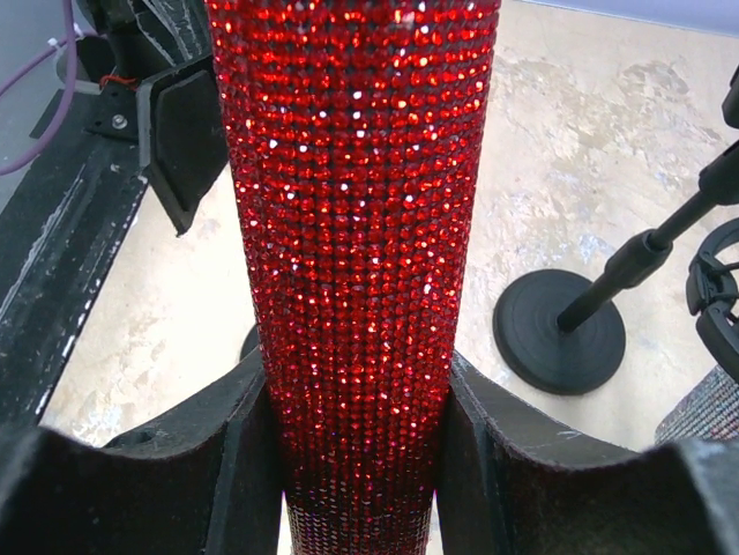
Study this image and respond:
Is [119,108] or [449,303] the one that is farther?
[119,108]

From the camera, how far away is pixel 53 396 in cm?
37.8

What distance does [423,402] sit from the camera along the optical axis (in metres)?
0.086

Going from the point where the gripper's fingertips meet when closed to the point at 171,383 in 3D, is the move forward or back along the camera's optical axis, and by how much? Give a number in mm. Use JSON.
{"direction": "forward", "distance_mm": 241}

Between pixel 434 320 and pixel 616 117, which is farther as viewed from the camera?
pixel 616 117

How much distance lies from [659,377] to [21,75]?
0.675 meters

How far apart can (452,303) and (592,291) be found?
313 millimetres

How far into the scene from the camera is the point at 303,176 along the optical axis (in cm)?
6.4

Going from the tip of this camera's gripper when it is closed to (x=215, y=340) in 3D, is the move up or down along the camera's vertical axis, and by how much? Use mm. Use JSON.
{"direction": "down", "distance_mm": 23}

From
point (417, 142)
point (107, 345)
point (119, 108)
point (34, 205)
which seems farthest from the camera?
point (119, 108)

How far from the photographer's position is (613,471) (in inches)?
1.28

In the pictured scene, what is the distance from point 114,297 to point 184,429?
1.280 ft

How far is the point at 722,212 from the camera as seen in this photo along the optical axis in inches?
19.62

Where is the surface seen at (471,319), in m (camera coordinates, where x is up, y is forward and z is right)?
(-0.036, 0.430, 0.087)

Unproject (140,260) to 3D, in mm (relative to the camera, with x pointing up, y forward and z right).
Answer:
(15, 435, -201)

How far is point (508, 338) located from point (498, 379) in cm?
3.5

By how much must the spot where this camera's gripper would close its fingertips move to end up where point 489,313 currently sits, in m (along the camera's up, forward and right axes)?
(-0.003, 0.285, 0.106)

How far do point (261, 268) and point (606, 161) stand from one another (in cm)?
52.7

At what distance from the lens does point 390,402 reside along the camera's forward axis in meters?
0.082

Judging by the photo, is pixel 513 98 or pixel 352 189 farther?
pixel 513 98

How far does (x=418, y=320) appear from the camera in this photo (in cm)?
7.8

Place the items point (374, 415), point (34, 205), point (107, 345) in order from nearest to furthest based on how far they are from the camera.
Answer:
point (374, 415), point (107, 345), point (34, 205)

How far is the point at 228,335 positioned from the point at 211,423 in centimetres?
34.5

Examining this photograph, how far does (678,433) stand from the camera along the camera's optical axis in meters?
0.226

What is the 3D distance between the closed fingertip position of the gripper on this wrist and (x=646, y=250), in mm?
229

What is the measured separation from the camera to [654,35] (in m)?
0.616

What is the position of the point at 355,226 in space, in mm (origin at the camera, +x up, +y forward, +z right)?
(7, 67, -2)
